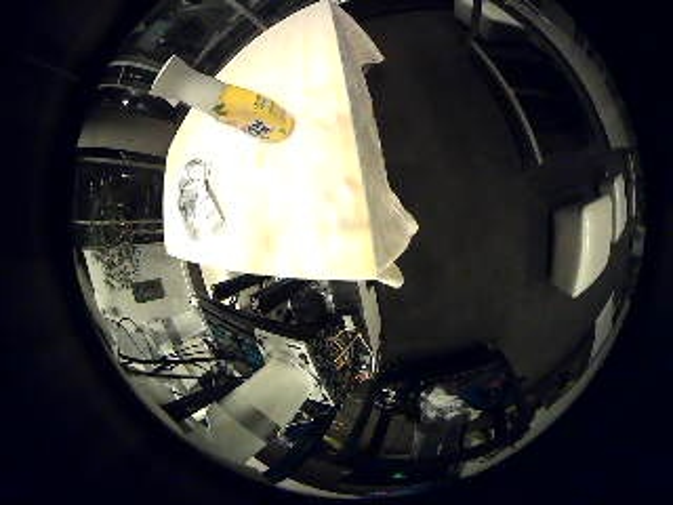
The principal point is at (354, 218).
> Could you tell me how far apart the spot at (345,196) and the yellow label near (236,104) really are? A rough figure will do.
8 inches
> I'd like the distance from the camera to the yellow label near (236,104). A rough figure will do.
6 inches
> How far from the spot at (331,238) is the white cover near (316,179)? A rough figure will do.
4 inches
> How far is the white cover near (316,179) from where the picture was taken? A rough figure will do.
10 inches
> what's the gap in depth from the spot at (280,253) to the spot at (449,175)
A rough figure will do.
20 inches
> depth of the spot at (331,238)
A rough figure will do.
10 inches
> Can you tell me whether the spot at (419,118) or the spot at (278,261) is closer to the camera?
the spot at (278,261)
